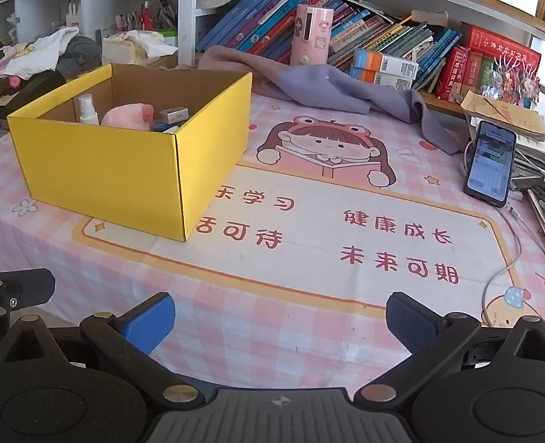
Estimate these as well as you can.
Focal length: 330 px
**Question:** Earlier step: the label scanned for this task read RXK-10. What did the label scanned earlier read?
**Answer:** It read RXK-10.

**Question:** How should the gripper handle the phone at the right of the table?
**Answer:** Grip it gently by its edges, and take care not to pull on the cable near it.

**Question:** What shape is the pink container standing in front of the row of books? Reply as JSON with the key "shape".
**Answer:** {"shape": "cylinder"}

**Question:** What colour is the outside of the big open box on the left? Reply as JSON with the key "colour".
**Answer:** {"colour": "yellow"}

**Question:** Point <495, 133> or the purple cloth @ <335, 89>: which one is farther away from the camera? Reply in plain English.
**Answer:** I think the purple cloth @ <335, 89>.

